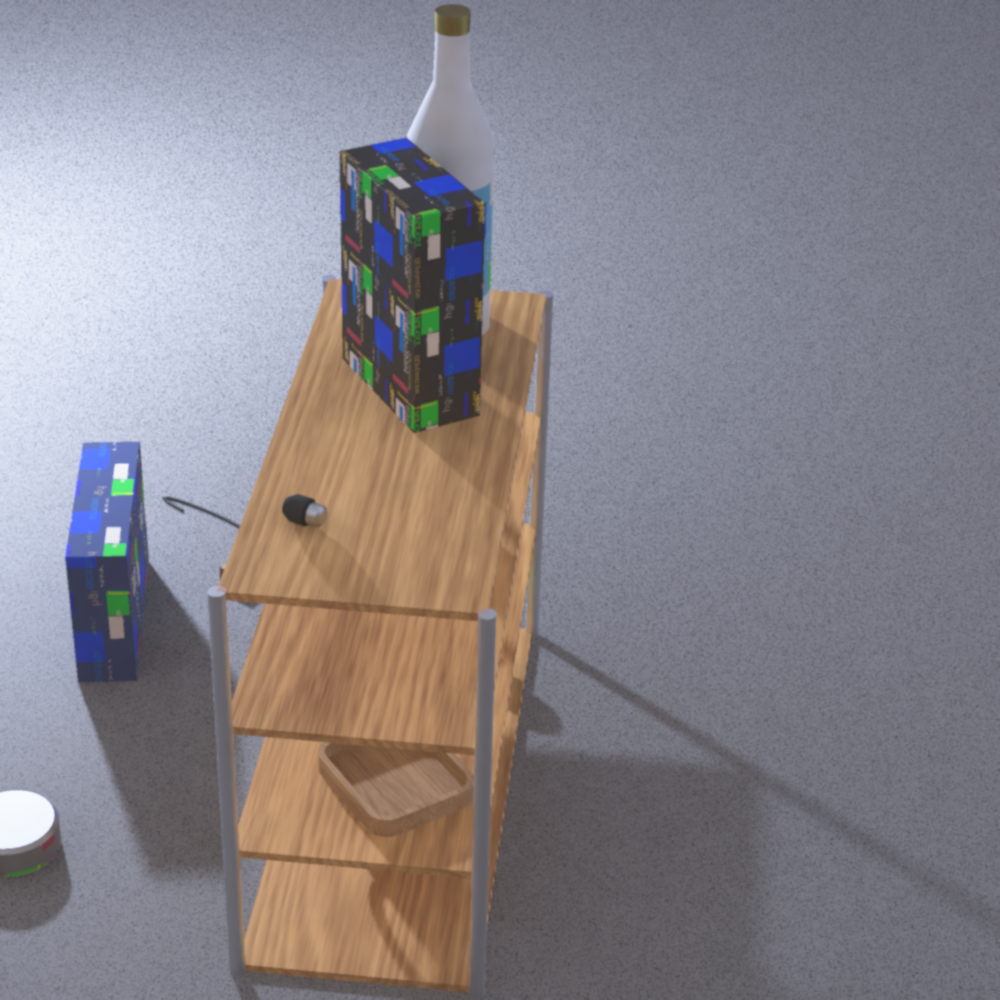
**Q: distance between the box at x=412, y=282 and the plug at x=304, y=511 (cm)? No need to be exact.**
21 cm

**What's the depth to the box at x=412, y=282 (cm)? No need to be exact.**
179 cm

**Calculate the distance from the tray at x=395, y=785 to the surface at x=285, y=544. [cm] No need to be exact.**
27 cm

**Which object lies further away from the lens, the surface at x=241, y=508 or the plug at x=304, y=511?**
the surface at x=241, y=508

